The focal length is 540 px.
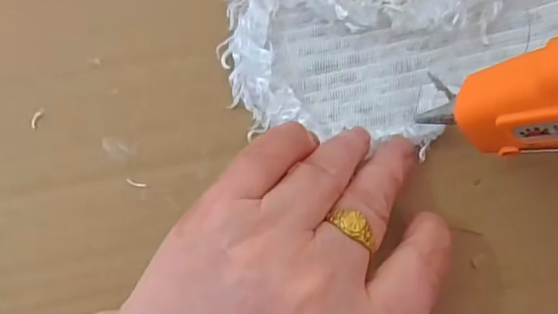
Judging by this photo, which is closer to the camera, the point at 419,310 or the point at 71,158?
the point at 419,310

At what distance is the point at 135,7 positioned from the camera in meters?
0.247

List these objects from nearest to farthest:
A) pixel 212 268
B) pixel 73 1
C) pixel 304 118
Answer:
1. pixel 212 268
2. pixel 304 118
3. pixel 73 1

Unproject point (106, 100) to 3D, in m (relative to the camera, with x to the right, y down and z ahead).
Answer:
(-0.069, -0.022, 0.231)

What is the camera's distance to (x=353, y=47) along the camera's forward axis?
0.230 meters

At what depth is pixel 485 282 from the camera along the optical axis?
0.204 metres

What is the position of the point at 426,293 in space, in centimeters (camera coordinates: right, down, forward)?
(4.6, 4.2, 15.9)

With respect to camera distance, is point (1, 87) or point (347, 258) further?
point (1, 87)

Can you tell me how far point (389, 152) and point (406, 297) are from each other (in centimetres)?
6.6

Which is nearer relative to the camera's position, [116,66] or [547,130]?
[547,130]

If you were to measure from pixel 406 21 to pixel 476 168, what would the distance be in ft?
0.218

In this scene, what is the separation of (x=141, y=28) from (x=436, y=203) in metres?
0.145

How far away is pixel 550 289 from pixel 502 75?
0.307 feet

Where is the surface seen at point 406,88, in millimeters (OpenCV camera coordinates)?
(53, -28, 224)

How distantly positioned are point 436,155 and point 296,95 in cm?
6.2

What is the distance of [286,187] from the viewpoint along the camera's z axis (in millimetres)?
166

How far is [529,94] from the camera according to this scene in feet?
0.531

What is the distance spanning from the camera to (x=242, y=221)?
15.5 centimetres

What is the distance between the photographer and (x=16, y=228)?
0.221 metres

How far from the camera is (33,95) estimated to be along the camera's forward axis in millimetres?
235

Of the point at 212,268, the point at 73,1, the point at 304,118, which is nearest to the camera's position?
the point at 212,268

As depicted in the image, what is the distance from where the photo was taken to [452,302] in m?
0.201

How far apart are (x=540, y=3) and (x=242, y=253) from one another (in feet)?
0.556
